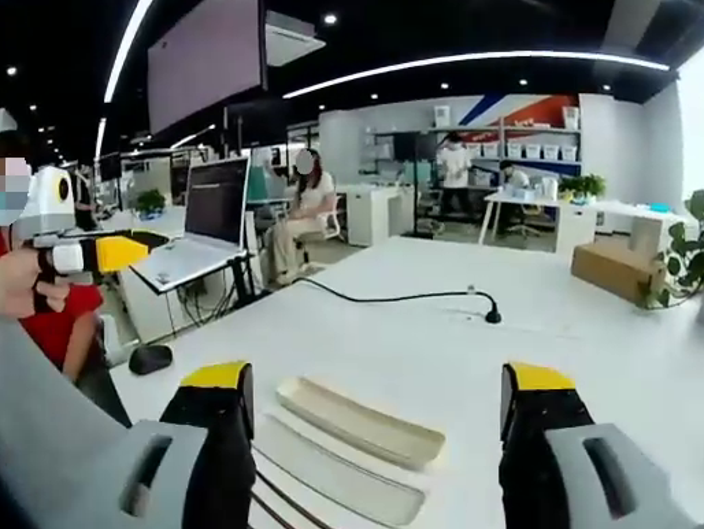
The depth of the surface at [525, 82] is 4.1 m.
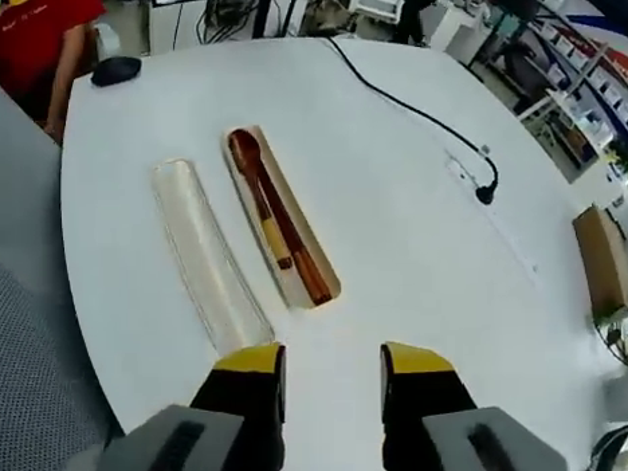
The depth of the surface at [317, 141] is 0.4 m.
